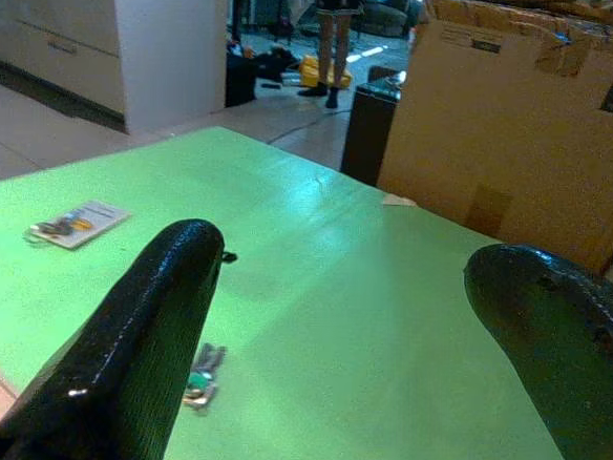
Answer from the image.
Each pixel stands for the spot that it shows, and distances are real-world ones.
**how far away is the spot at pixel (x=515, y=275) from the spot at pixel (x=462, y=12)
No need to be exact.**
505 mm

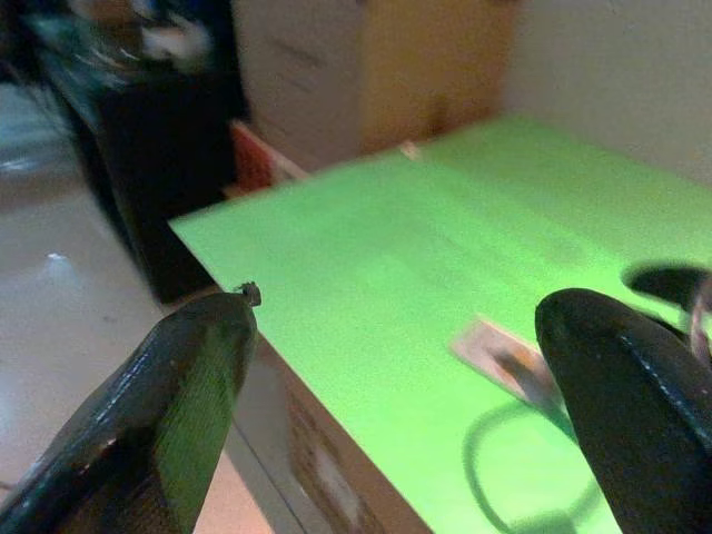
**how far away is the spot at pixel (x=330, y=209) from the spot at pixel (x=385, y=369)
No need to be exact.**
229 mm

